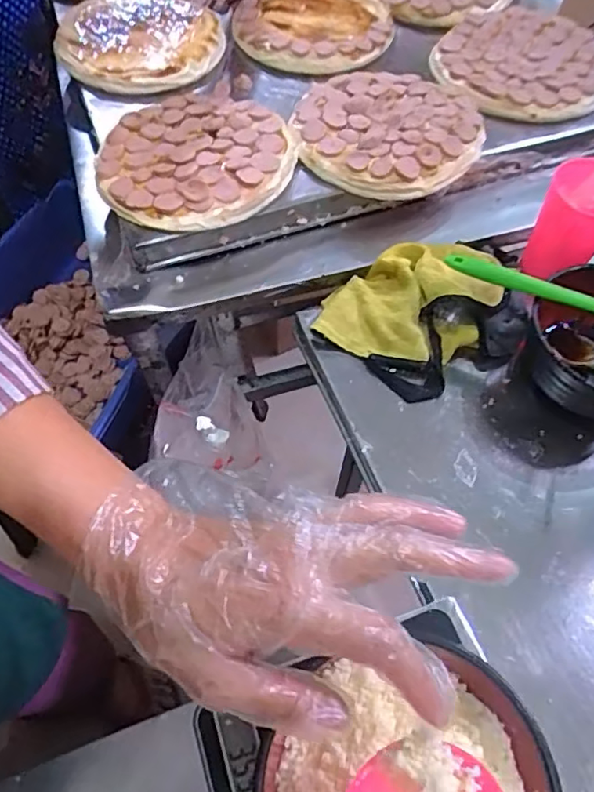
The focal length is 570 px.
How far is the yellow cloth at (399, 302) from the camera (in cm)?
54.0
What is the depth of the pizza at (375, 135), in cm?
59.4
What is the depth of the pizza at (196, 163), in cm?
57.1
